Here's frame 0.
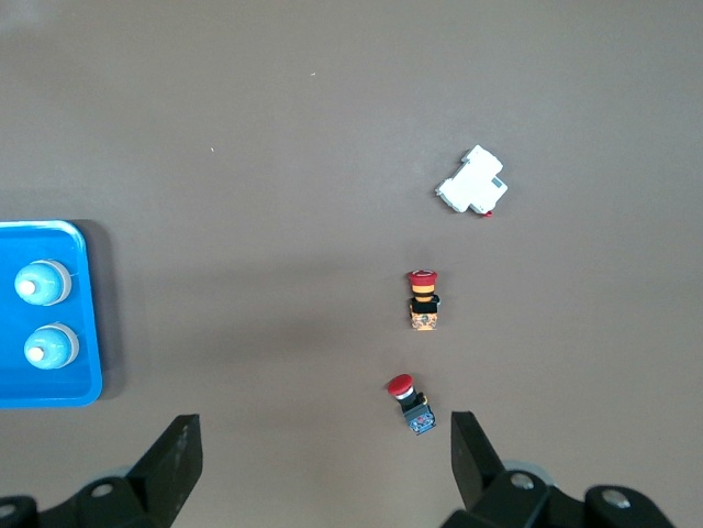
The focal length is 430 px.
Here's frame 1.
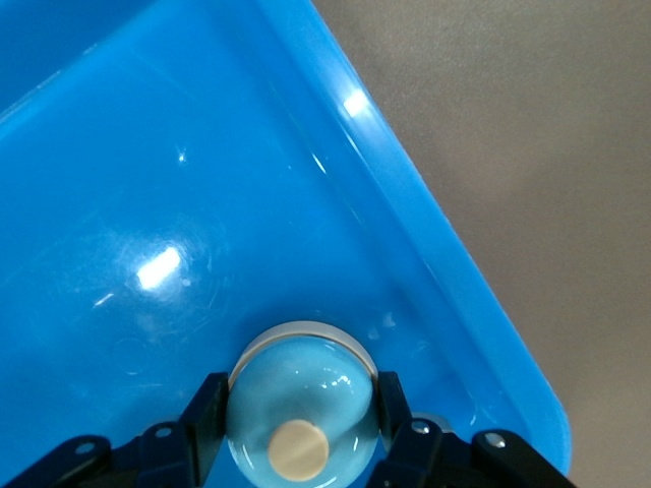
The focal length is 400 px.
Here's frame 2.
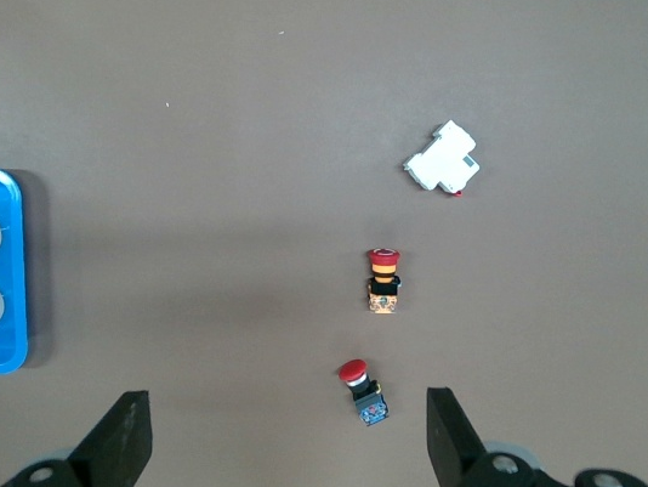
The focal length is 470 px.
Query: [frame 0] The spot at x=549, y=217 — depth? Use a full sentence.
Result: The estimated depth of the spot at x=549, y=217 from the camera is 569 mm.
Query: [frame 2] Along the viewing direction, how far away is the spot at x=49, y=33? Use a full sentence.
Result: In camera coordinates, the spot at x=49, y=33 has a depth of 566 mm.
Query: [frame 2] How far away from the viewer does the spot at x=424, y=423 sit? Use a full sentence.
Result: From the look of it, the spot at x=424, y=423 is 640 mm from the camera.
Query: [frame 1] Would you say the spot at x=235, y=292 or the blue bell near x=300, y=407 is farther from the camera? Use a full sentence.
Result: Measured from the camera, the farther of the spot at x=235, y=292 and the blue bell near x=300, y=407 is the spot at x=235, y=292.
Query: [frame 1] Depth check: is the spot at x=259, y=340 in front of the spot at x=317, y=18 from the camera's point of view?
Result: No.
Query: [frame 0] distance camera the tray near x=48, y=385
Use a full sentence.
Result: The camera sees the tray near x=48, y=385 at a depth of 620 mm.
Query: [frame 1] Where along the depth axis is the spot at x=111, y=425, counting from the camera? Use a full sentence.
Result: Relative to the camera, the spot at x=111, y=425 sits at a depth of 172 mm.
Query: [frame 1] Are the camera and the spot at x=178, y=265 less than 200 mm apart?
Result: Yes.
